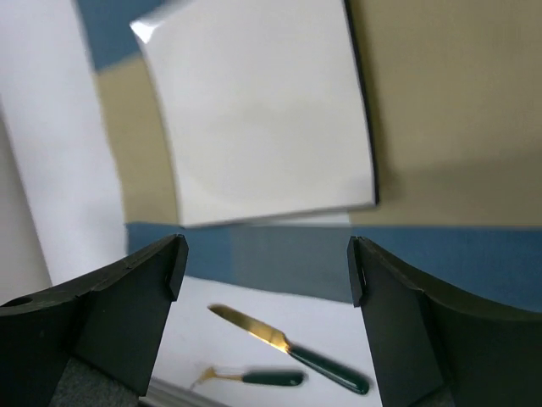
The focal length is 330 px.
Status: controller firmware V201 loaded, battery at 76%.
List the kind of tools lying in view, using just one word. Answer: Knives
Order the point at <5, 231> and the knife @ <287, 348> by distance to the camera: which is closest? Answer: knife @ <287, 348>
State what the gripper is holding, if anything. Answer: Nothing, it's empty.
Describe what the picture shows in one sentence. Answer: An open gripper is above a white surface with two green-handled, knife-like tools and a flat white square object on a tan cloth with a blue border.
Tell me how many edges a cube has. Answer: A cube has 12 edges.
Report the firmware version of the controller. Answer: The controller firmware version is V201.
